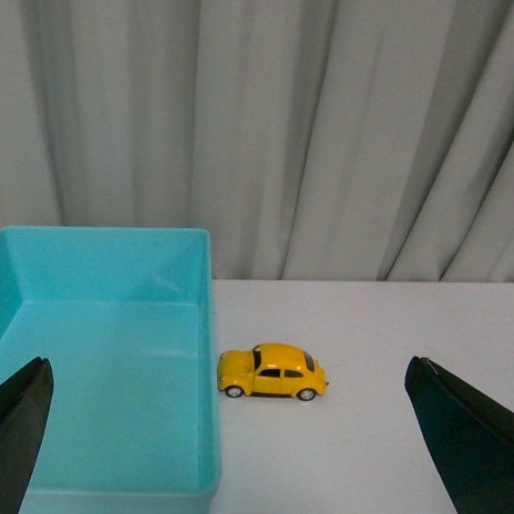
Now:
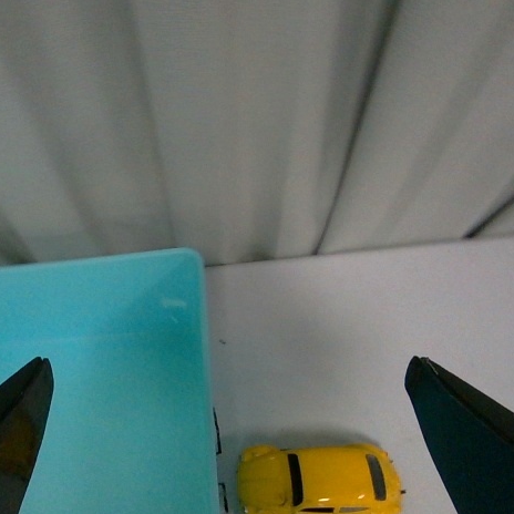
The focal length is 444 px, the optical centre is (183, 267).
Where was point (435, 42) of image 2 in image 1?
[331, 127]
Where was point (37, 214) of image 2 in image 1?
[106, 210]
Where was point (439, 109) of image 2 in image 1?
[339, 166]
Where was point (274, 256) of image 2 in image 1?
[251, 276]
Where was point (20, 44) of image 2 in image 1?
[135, 102]
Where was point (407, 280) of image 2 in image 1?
[338, 298]
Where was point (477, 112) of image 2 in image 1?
[360, 172]
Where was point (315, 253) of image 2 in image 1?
[279, 278]
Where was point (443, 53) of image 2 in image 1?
[336, 133]
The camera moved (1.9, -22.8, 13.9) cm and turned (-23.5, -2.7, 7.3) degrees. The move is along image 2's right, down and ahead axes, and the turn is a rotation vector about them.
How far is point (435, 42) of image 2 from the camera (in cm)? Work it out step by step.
Same point in image 1: (331, 127)
Lens distortion: small
Without the rotation = (331, 127) rotated by (23.5, 2.7, -7.3) degrees = (361, -152)
Shift in y = -152 - 42 = -194 px
Pixels from centre = -152 - 267 = -419 px
Depth = (focal length * move down - pixels from centre * move ahead) / shift = (444 * (-22.8) - (-419) * 13.9) / (-194) = (-10123.2 - (-5824.1)) / (-194) = -4299.1 / (-194) = 22.2 cm
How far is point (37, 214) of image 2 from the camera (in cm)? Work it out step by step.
Same point in image 1: (106, 210)
Lens distortion: small
Without the rotation = (106, 210) rotated by (23.5, 2.7, -7.3) degrees = (98, 15)
Shift in y = 15 - 214 = -199 px
Pixels from centre = 15 - 267 = -252 px
Depth = (focal length * move down - pixels from centre * move ahead) / shift = (444 * (-22.8) - (-252) * 13.9) / (-199) = (-10123.2 - (-3502.8)) / (-199) = -6620.4 / (-199) = 33.3 cm
